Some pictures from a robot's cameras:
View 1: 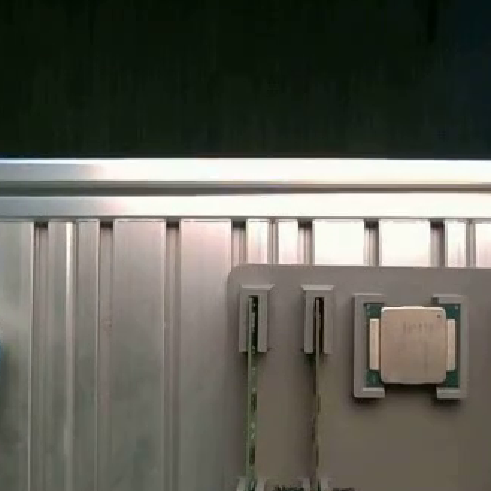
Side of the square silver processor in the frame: right.
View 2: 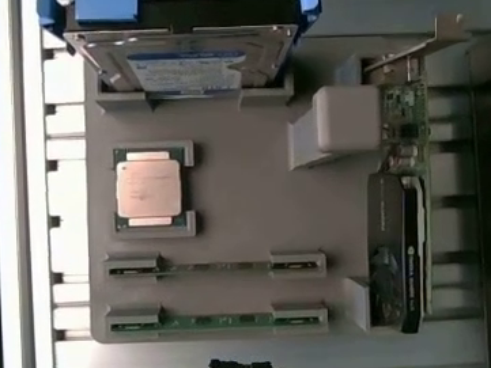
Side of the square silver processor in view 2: left.
